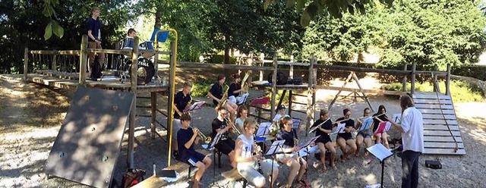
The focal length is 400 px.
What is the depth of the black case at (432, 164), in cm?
896.1
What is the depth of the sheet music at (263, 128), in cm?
771.1
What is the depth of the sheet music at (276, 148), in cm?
647.7
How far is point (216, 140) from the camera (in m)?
7.125
